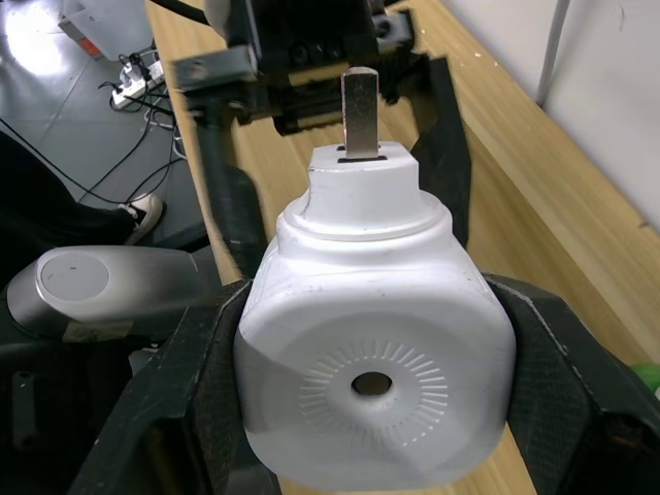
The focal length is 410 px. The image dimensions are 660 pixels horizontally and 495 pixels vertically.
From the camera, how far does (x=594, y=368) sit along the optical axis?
0.198 ft

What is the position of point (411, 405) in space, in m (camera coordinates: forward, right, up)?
(0.082, 0.017, -0.032)

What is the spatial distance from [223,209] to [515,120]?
11.23 inches

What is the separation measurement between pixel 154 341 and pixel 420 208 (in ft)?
1.335

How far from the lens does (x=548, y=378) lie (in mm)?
67

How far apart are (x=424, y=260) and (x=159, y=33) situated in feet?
1.618

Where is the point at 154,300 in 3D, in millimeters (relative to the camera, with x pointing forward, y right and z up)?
(384, -169, -52)

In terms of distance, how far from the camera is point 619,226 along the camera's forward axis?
27.6 centimetres

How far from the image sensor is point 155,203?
44.98 inches

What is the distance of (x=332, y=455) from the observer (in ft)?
0.284

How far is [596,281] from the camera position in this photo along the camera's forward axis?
0.862 ft

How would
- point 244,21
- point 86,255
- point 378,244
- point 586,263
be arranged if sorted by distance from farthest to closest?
point 86,255 → point 586,263 → point 244,21 → point 378,244

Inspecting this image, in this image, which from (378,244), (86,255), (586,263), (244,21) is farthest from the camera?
(86,255)

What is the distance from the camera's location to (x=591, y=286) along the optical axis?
262mm

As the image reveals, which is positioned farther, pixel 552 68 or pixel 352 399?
pixel 552 68

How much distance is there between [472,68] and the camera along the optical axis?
0.355m

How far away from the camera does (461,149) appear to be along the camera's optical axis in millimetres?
129

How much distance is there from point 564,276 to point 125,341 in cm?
38.2

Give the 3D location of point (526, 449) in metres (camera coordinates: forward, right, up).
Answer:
(0.076, 0.038, -0.039)

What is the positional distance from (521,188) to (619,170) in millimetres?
75

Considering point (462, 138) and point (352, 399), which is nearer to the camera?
point (352, 399)

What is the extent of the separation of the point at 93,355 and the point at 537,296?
38.2cm

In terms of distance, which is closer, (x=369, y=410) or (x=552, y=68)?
(x=369, y=410)
